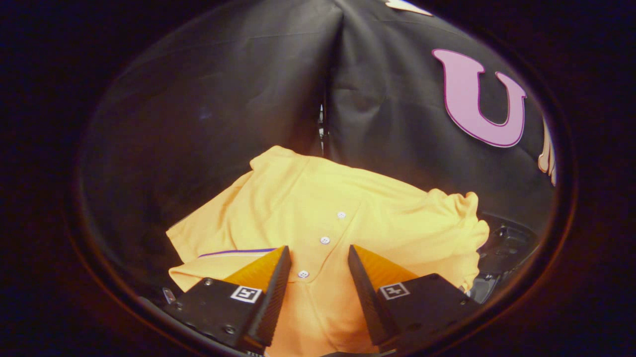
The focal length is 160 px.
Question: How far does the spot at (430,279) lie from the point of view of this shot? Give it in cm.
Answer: 6.0 cm

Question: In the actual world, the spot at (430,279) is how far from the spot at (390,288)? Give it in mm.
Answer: 25 mm

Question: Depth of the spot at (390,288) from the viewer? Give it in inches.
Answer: 2.4 in

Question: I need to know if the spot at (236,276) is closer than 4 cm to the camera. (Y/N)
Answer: N

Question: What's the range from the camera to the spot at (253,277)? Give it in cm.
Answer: 8.1 cm

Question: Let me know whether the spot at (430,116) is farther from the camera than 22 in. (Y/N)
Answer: N

